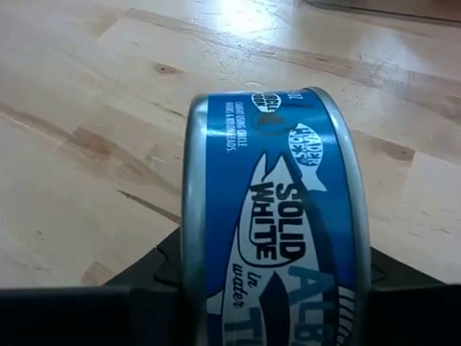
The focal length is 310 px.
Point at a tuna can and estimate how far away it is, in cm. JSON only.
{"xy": [275, 245], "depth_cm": 5.4}
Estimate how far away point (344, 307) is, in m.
0.064
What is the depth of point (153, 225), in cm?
15.0
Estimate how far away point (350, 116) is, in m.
0.169
